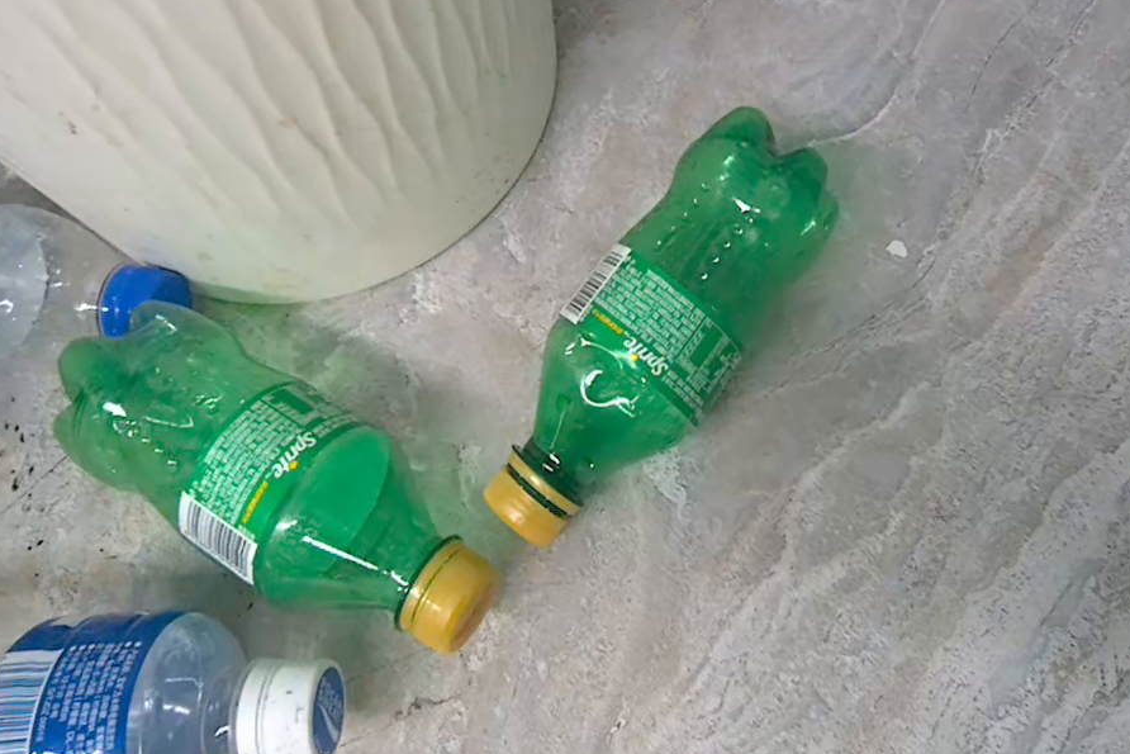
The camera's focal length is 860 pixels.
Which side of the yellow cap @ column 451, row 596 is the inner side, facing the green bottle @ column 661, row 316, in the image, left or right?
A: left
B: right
B
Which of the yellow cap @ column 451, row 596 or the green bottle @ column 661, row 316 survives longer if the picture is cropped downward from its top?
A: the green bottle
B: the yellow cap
B
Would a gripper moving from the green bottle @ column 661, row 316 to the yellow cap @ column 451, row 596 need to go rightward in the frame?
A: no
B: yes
A
